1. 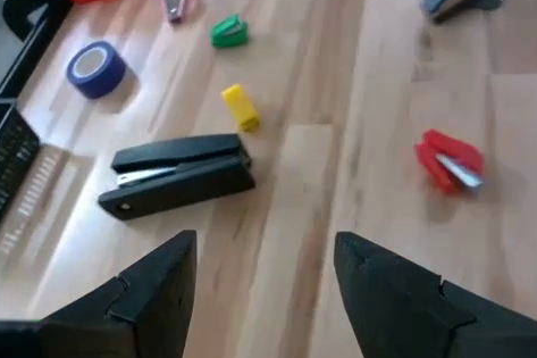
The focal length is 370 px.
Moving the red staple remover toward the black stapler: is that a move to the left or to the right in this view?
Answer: Left
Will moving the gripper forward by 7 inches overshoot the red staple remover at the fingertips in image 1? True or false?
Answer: True
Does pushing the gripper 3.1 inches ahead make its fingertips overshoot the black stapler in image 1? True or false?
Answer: False
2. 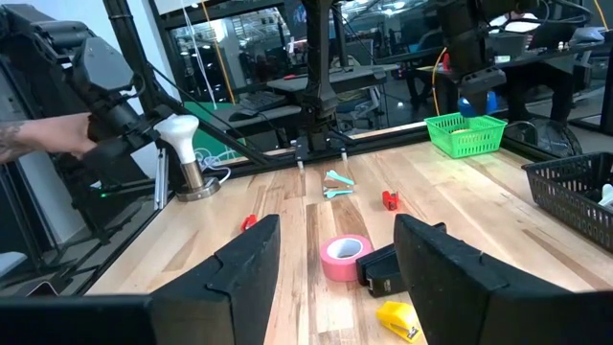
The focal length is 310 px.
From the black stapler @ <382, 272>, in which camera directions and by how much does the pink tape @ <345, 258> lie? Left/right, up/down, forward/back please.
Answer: Left: 1.4 inches, up: 0.2 inches and forward: 1.4 inches
